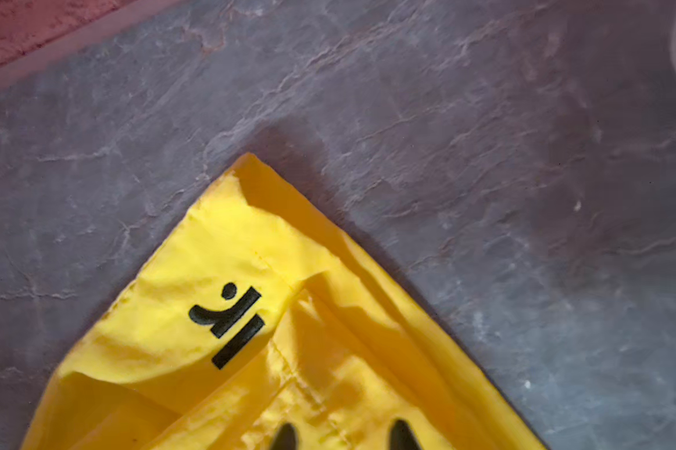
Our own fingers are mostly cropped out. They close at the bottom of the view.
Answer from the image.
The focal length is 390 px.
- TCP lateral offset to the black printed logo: 0.046 m to the left.
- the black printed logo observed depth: 0.164 m.
